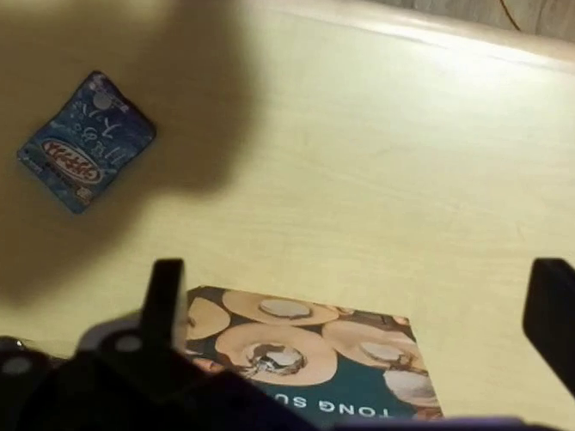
Question: Please tell me the depth of the spot at pixel x=299, y=91 as seen from the camera. (Unit: cm) No need to be exact.
Answer: 57 cm

Question: Please tell me the depth of the spot at pixel x=554, y=379 as seen from the camera. (Unit: cm) No need to be exact.
Answer: 64 cm

Question: Please tell me the depth of the spot at pixel x=400, y=330 as seen from the camera. (Unit: cm) No need to be exact.
Answer: 59 cm

Question: Please tell me the depth of the spot at pixel x=261, y=39 as seen from the camera. (Unit: cm) No need to be exact.
Answer: 56 cm

Question: Please tell me the depth of the spot at pixel x=322, y=190 as seen from the camera. (Unit: cm) No need to be exact.
Answer: 60 cm

Question: Please tell me the depth of the spot at pixel x=545, y=268 as seen from the camera. (Unit: cm) No need to be exact.
Answer: 16 cm

